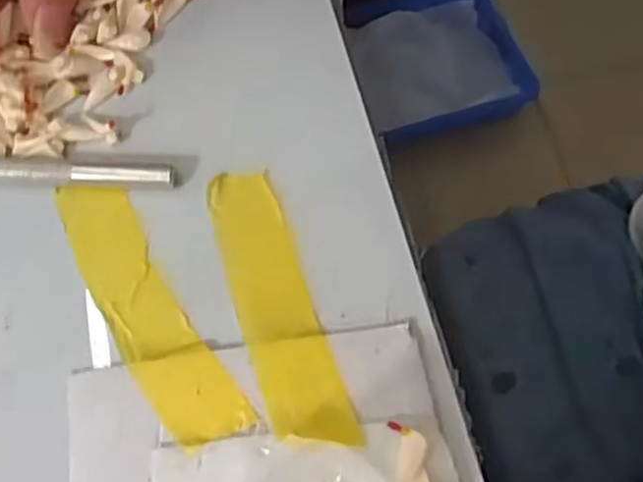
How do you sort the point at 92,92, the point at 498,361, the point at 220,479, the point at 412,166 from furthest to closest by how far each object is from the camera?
1. the point at 412,166
2. the point at 498,361
3. the point at 92,92
4. the point at 220,479

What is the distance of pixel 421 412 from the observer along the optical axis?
0.181 meters

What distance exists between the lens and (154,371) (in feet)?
0.598

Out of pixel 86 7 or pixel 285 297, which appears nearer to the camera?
pixel 285 297

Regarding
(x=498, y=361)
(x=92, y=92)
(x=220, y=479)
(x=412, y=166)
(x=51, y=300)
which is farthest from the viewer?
(x=412, y=166)

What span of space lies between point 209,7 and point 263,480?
0.489 ft

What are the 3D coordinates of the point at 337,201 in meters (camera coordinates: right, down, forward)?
(0.004, -0.011, 0.205)

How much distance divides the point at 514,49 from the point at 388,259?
0.987 metres

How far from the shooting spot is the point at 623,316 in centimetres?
34.2

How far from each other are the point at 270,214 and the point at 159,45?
0.230 ft

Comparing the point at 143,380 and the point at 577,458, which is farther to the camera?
the point at 577,458

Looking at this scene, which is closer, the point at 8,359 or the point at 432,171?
the point at 8,359

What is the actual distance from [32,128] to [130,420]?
0.093 meters

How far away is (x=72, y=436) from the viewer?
17.5 cm

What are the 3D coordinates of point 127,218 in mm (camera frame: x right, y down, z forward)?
(-56, -7, 201)

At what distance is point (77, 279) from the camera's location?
0.194 meters

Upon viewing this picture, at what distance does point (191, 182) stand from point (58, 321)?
2.14 inches

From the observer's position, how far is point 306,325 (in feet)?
0.626

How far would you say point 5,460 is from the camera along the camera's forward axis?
0.174m

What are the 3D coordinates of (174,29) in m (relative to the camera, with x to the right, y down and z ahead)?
(-0.048, -0.069, 0.228)

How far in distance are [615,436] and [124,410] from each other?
24.8 cm

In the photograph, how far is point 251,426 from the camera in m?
0.176

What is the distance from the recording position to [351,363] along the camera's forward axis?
0.185 meters
